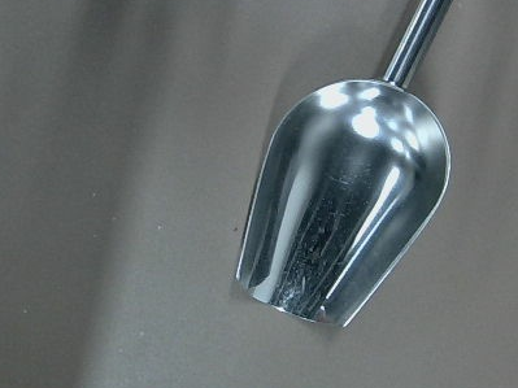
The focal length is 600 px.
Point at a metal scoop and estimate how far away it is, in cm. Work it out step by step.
Pixel: (356, 165)
Opposite edges: (334, 84), (448, 168)
Size in the image = sqrt((448 - 334)^2 + (168 - 84)^2) = 142 px
True size ≈ 7.6 cm
Distance from the camera = focal length * true size / size in the image = 600 * 7.6 / 142 = 32.1 cm
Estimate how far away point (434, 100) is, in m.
0.36
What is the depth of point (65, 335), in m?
0.36
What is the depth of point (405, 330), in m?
0.36
